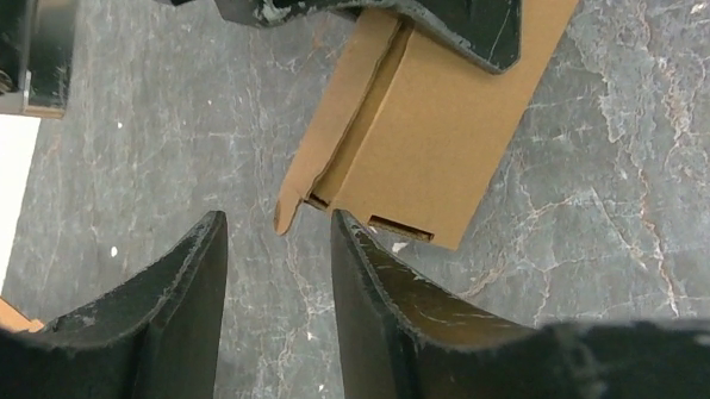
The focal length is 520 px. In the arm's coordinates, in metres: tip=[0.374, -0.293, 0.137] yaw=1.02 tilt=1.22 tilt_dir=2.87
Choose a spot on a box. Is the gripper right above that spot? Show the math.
Box: pixel (415, 122)
Spot straight below the gripper: (438, 246)
Offset right in the picture ~ 0.027 m, ignoring height (the point only appears left of the landing spot because of the viewpoint)
Offset up in the picture ~ 0.036 m
Picture right, in the arm's axes = (cos(yaw), sin(yaw)) = (cos(1.02), sin(1.02)) = (0.523, 0.852)
Picture up, in the arm's axes = (-sin(yaw), cos(yaw)) = (-0.852, 0.523)
Move = offset right * picture right + offset up * picture up = 0.027 * (0.523, 0.852) + 0.036 * (-0.852, 0.523) = (-0.017, 0.042) m
Target = tip + move = (0.374, -0.293) + (-0.017, 0.042) = (0.357, -0.251) m
Distance to move = sqrt((-0.017)**2 + 0.042**2) = 0.045 m
Lined up (within 0.02 m)? 0.045 >= 0.02, so no
